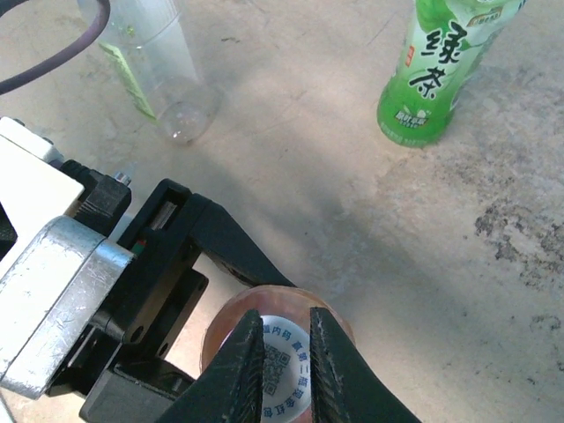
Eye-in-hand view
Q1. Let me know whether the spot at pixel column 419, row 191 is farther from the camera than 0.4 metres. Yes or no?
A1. no

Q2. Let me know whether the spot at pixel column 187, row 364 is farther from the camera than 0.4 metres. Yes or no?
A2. no

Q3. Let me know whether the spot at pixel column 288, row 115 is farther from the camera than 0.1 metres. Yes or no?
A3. yes

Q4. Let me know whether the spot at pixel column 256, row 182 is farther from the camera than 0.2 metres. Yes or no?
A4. yes

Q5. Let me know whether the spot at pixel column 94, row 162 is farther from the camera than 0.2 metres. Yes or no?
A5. yes

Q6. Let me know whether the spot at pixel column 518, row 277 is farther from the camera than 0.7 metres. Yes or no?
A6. no

